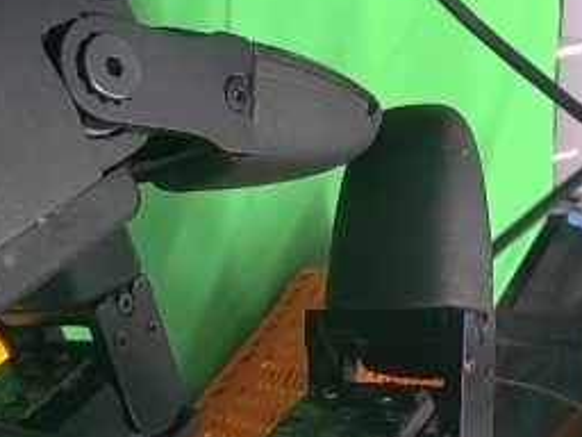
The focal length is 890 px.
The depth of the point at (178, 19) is 340 mm.
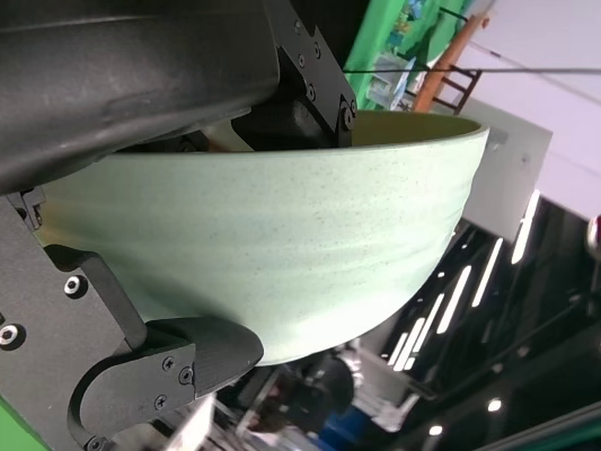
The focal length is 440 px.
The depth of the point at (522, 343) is 4844 mm.
